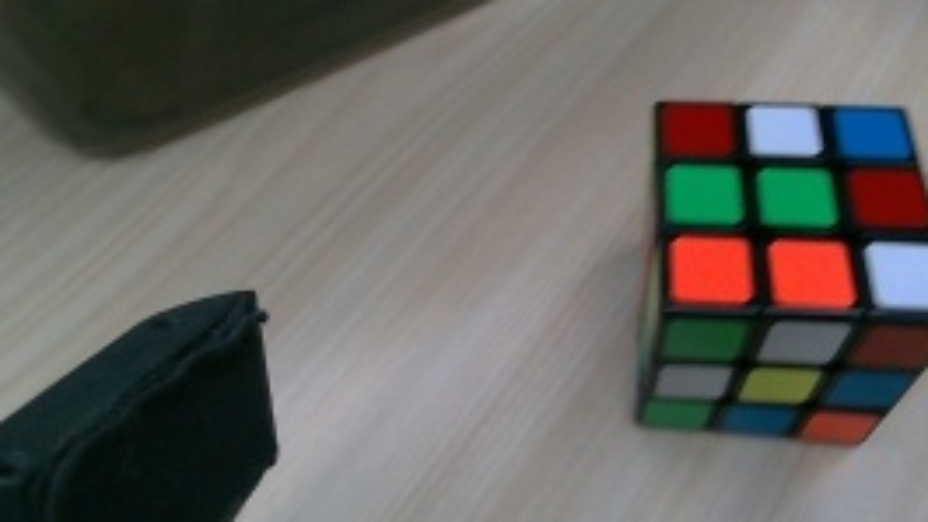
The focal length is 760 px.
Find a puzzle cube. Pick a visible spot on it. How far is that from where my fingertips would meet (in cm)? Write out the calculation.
Where the fingertips would meet: at (639, 323), depth ≈ 11.2 cm
Puzzle cube: at (796, 275), depth ≈ 14.3 cm
Forward = object depth - fingertip depth = 14.3 - 11.2 = 3.1 cm
Right of the fingertips ≈ 3.2 cm
Down from the fingertips ≈ -0.7 cm
Straight-line distance = sqrt(forward^2 + right^2 + down^2) = sqrt(3.1^2 + 3.2^2 + (-0.7)^2) = 4.5 cm
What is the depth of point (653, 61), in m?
0.260
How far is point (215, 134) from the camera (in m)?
0.241
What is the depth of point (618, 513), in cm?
17.5
